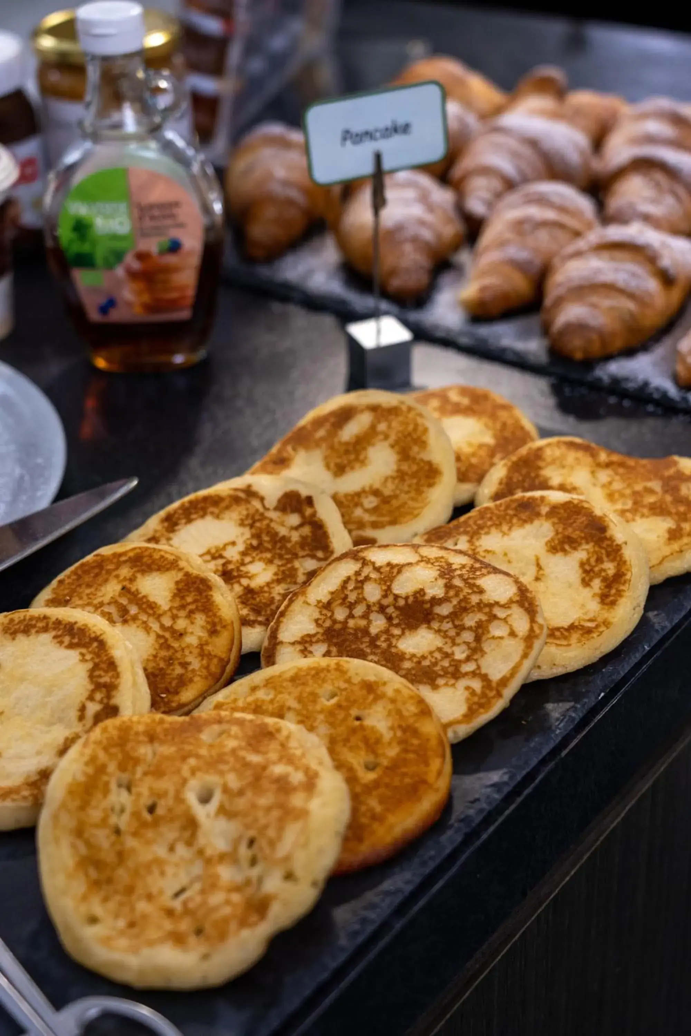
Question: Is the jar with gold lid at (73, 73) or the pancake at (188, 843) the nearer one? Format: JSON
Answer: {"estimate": "pancake"}

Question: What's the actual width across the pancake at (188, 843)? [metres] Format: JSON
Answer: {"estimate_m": 0.103}

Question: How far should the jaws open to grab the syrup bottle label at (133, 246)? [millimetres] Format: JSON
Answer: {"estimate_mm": 74}

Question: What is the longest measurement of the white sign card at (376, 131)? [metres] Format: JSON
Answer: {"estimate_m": 0.065}

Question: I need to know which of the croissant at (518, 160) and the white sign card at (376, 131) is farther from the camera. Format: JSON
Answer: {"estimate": "croissant"}

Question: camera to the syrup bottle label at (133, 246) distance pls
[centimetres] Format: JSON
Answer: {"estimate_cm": 82.3}

